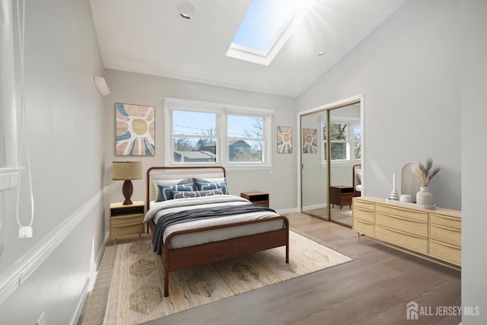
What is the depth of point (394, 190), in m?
2.959
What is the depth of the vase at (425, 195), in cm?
255.7
